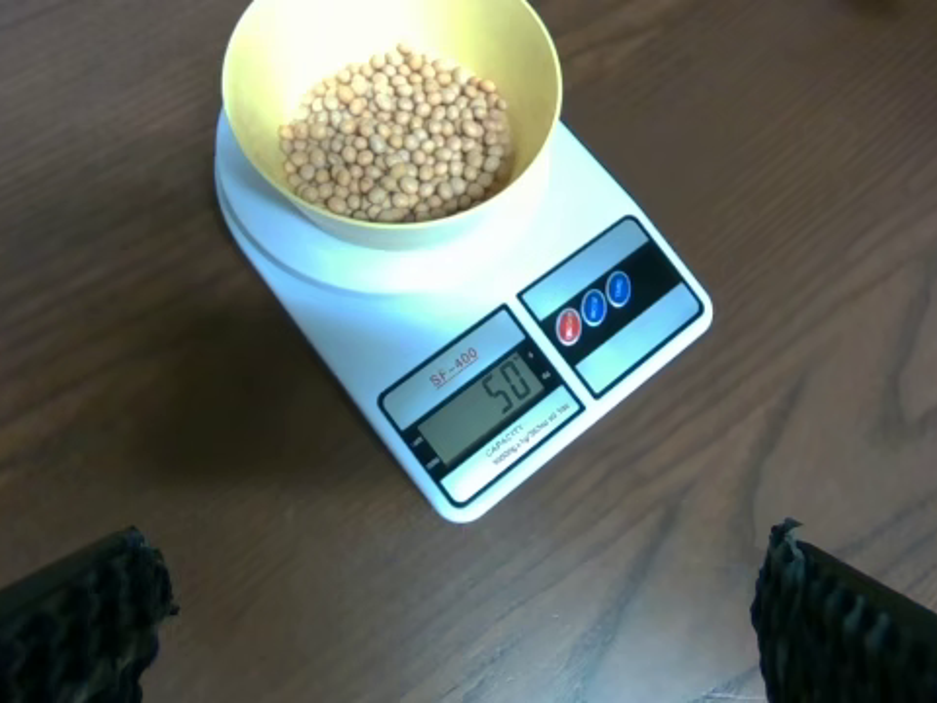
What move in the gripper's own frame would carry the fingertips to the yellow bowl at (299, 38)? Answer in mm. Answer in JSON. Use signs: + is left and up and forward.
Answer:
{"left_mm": 65, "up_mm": 74, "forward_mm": 204}
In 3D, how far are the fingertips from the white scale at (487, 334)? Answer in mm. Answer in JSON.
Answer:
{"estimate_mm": 172}
